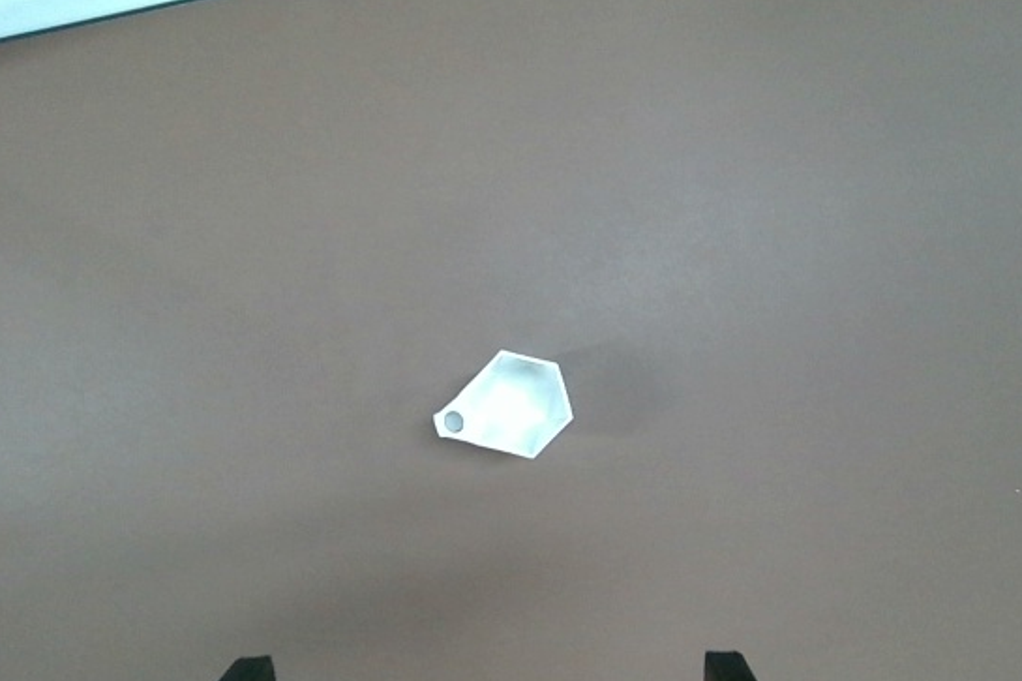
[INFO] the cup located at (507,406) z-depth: 63.0cm
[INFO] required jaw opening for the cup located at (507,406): 10.0cm
